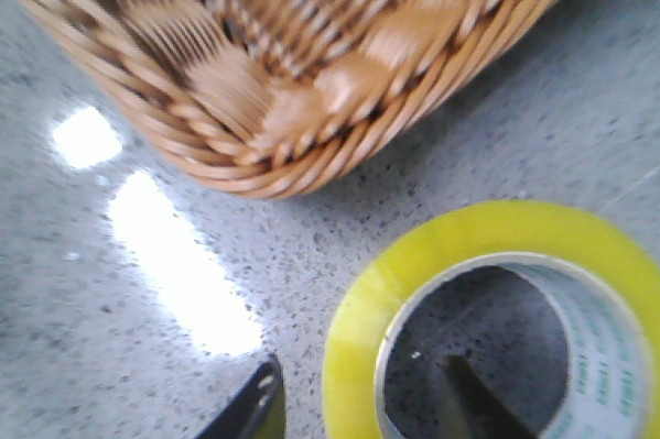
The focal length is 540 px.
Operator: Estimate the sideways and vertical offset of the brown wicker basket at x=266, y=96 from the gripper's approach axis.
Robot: 2.8 cm to the left, 5.8 cm up
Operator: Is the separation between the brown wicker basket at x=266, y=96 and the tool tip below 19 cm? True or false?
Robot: true
